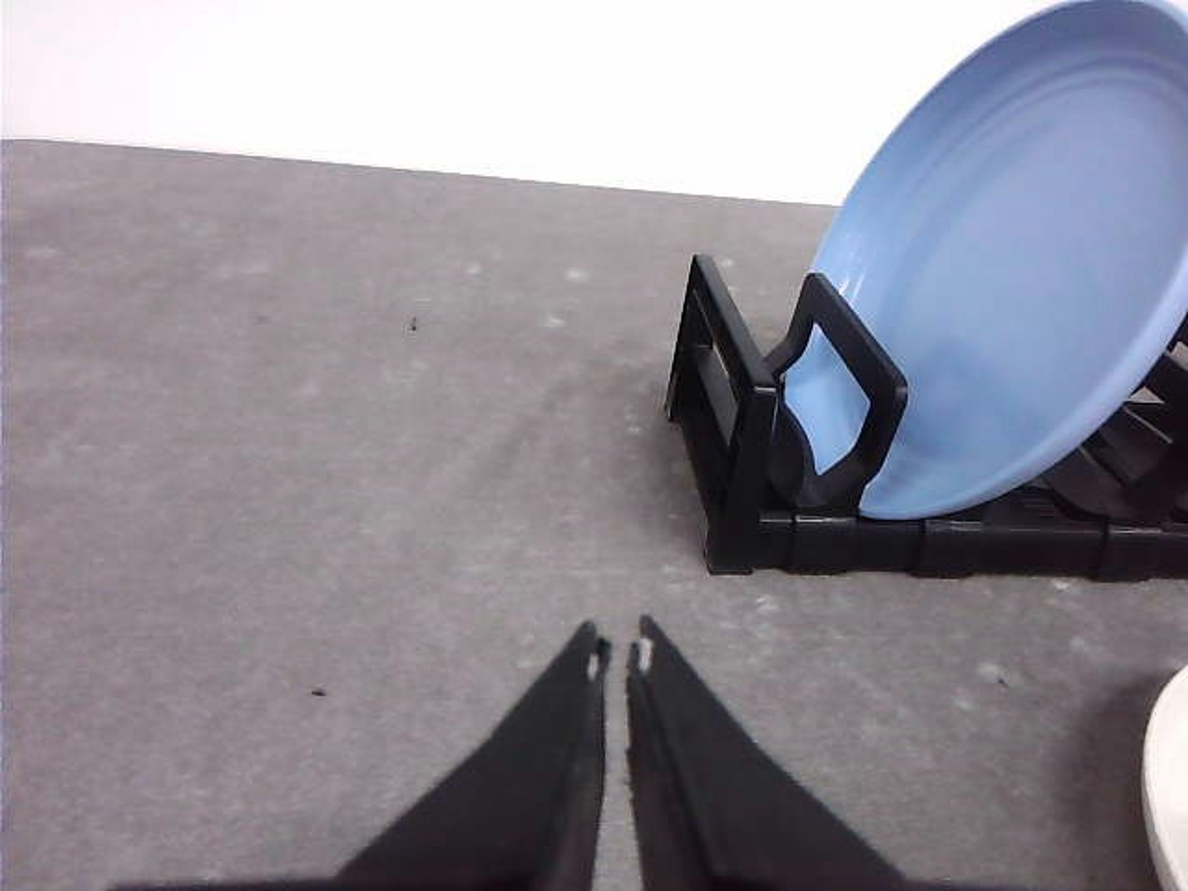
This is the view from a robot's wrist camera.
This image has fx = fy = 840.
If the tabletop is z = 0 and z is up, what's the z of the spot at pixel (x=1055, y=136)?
149 millimetres.
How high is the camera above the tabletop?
206 millimetres.
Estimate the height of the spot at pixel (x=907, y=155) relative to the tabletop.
123 millimetres.
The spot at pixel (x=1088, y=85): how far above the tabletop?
168 millimetres.
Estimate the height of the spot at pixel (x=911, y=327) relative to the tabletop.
66 millimetres.
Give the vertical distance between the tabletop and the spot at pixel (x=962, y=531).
23 millimetres.
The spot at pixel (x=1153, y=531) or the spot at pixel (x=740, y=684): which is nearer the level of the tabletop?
The spot at pixel (x=740, y=684).
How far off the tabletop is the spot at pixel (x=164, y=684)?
0 millimetres.
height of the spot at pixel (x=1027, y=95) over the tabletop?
159 millimetres.
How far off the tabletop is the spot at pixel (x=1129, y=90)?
171 millimetres.
